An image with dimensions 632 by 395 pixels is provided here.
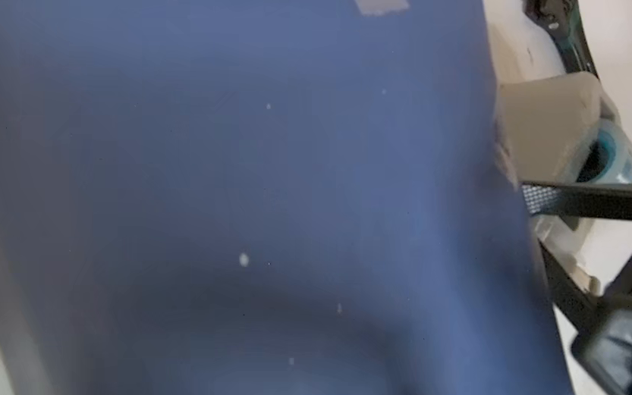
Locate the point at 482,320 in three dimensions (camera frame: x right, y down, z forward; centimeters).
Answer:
(4.0, 2.7, 12.5)

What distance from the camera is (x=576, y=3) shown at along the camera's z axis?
0.370 m

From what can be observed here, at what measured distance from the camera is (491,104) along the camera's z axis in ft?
0.455

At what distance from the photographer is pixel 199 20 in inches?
3.25

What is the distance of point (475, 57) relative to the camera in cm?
13.5

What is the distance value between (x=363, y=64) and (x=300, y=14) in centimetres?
1.7

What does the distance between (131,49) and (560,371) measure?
139mm

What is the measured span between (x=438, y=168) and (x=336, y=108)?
0.032 metres

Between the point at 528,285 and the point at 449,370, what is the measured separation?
0.041 m

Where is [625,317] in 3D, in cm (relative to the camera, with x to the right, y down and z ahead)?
(6.3, 2.3, 10.8)

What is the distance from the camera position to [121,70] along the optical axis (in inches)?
2.91

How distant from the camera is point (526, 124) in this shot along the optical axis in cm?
28.6

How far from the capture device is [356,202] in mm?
101

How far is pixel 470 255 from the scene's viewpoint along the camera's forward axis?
0.409ft

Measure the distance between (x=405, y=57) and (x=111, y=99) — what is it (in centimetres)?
6.8

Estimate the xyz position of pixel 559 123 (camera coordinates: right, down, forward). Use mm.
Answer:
(127, -36, 273)

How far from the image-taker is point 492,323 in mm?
128
